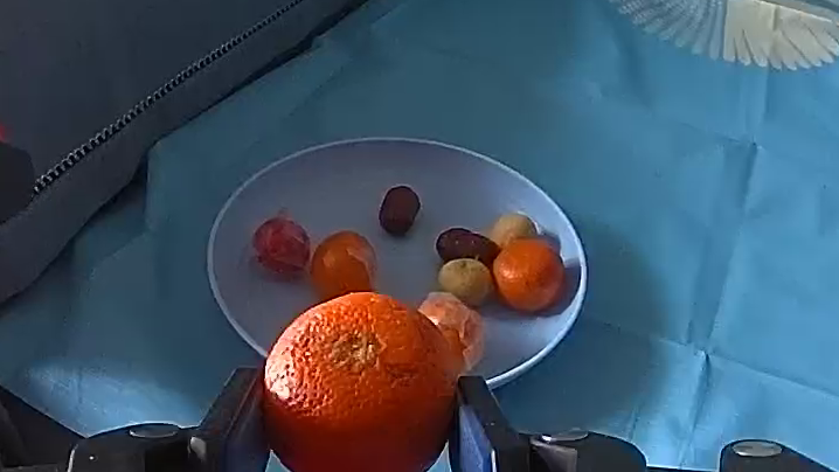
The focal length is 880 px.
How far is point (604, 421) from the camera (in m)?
0.399
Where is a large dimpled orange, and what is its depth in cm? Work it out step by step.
Position in the image: (356, 395)
Endpoints: (266, 364), (449, 425)
Size in pixels = √((449 - 266)² + (425 - 364)²) = 193 px
Physical size ≈ 2.8 cm
Depth = focal length × physical size / size in pixels = 880 × 2.8 / 193 = 12.8 cm
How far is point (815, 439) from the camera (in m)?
0.383
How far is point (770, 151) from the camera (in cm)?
57.2
